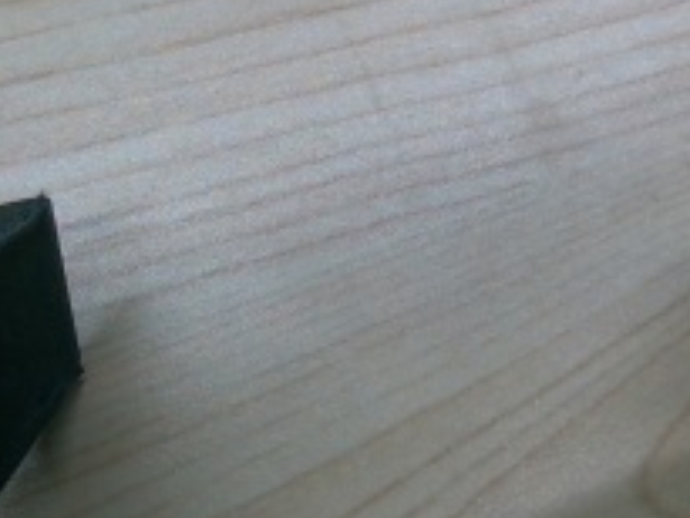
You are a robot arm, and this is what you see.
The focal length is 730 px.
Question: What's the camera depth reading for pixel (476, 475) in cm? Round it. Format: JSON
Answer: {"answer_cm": 9}

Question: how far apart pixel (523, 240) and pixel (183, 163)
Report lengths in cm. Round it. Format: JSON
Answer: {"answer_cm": 5}

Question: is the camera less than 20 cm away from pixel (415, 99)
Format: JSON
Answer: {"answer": true}

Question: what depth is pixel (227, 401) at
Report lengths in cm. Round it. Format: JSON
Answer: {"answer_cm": 10}

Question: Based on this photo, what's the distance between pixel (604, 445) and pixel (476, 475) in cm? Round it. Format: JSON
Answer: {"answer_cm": 2}

